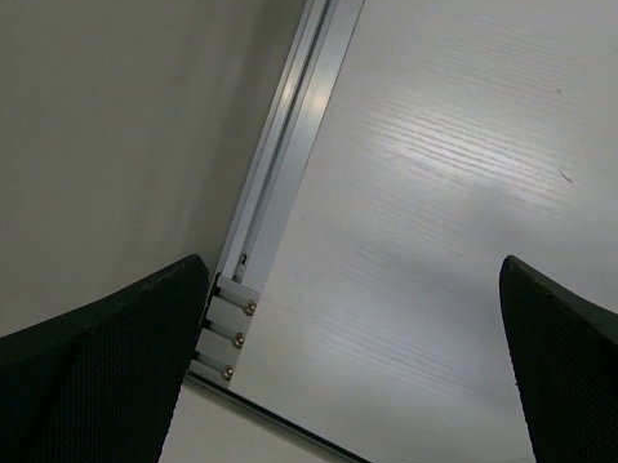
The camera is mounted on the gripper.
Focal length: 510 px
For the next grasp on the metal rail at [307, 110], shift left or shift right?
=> left
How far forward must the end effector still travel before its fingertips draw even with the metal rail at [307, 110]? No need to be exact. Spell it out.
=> nine inches
